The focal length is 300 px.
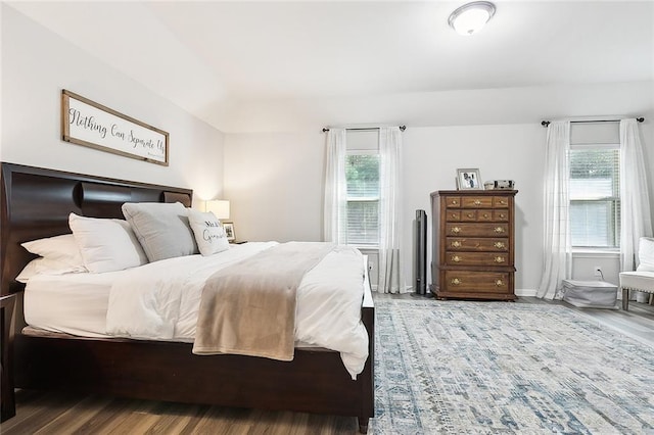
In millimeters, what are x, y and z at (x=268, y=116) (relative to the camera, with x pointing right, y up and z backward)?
(-821, 1406, -4207)

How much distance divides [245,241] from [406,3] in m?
3.48

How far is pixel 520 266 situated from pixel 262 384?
3.96 m

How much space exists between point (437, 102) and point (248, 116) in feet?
8.32

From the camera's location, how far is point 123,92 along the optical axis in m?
2.55

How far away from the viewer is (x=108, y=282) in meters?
1.59

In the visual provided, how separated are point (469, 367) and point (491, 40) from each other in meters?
2.66

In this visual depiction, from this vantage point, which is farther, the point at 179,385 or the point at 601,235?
the point at 601,235

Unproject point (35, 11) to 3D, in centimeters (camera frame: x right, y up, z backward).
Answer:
(-177, 125, -183)

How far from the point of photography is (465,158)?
4199 millimetres

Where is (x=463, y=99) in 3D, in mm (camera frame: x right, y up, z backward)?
(1703, 1474, -3760)

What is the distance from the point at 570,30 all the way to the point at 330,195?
294cm

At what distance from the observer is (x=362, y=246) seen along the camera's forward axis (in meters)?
4.34

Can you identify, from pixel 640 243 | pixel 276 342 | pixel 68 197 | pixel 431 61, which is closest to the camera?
pixel 276 342

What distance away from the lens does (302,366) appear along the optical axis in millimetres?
1448

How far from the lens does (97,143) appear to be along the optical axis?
232 cm

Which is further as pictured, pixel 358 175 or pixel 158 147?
pixel 358 175

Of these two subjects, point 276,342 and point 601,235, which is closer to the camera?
point 276,342

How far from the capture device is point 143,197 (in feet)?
9.04

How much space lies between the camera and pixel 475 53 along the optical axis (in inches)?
111

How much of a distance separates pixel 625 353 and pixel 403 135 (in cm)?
319

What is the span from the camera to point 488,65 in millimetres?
3070

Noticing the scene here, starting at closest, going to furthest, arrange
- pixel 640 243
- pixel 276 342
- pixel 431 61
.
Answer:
pixel 276 342 < pixel 431 61 < pixel 640 243
